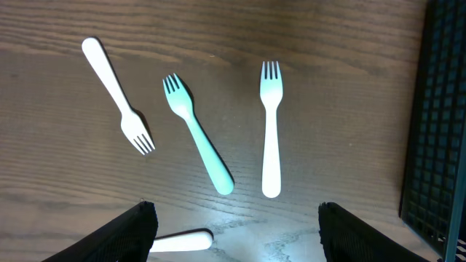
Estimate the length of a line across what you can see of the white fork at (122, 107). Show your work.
Real size: about 15.9 cm
Opposite edges: (88, 37), (145, 153)
Size in pixels = sqrt((145 - 88)^2 + (153 - 37)^2) = 129 px
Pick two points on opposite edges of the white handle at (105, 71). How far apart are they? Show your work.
Real size: about 10.2 cm
Opposite edges: (86, 38), (127, 110)
Size in pixels = sqrt((127 - 86)^2 + (110 - 38)^2) = 83 px
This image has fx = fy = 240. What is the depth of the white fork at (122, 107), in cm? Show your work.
Distance from the camera = focal length * real size / size in pixels = 240 * 15.9 / 129 = 29.6 cm
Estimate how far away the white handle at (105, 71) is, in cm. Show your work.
Distance from the camera = focal length * real size / size in pixels = 240 * 10.2 / 83 = 29.5 cm
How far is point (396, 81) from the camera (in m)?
0.272
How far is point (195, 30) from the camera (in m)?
0.285
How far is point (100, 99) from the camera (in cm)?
29.5
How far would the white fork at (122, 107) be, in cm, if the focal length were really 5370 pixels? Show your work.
Distance from the camera = focal length * real size / size in pixels = 5370 * 15.9 / 129 = 661.9 cm
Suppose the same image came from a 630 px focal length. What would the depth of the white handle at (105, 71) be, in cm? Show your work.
Distance from the camera = focal length * real size / size in pixels = 630 * 10.2 / 83 = 77.4 cm
